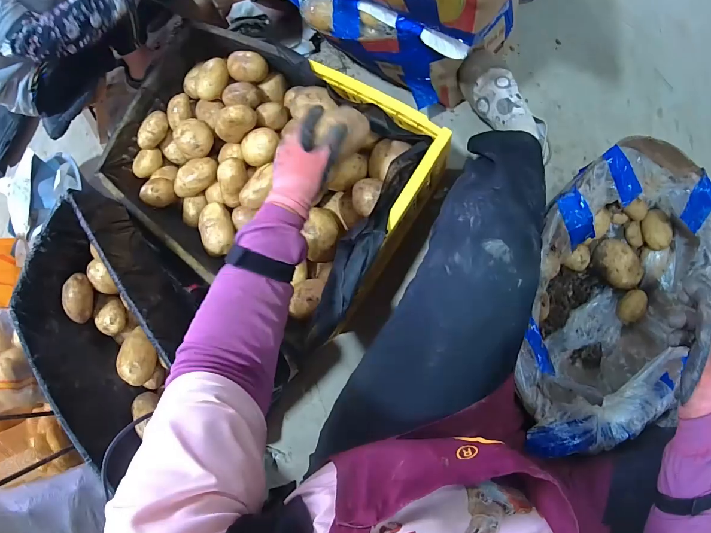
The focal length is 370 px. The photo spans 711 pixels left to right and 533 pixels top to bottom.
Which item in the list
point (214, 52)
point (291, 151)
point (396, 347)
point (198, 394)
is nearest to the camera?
point (198, 394)

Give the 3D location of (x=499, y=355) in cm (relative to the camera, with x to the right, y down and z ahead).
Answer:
(14.1, 8.7, 33.4)

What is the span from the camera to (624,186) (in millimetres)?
427

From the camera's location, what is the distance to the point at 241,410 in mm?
293

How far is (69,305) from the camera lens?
0.574 metres

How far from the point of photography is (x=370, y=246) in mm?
496

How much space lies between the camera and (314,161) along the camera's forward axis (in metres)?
0.433

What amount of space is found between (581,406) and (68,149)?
58.04 inches

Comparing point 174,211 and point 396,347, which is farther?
point 174,211

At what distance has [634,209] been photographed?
21.52 inches

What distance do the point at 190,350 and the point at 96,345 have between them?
0.513 metres

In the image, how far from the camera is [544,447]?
40.7 centimetres

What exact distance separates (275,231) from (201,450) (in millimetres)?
251

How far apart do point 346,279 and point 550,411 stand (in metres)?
0.343

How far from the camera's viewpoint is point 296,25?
0.741 m

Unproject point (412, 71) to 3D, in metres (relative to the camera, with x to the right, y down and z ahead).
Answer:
(0.107, -0.343, 0.585)

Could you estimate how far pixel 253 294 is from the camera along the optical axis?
1.235 ft

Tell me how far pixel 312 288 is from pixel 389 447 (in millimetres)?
330

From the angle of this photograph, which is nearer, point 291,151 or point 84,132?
point 291,151

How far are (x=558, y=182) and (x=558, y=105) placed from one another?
0.193 m

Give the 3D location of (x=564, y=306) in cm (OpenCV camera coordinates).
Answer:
(41.8, 8.4, 64.9)

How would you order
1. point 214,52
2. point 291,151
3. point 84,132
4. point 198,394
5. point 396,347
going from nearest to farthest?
point 198,394 < point 396,347 < point 291,151 < point 214,52 < point 84,132
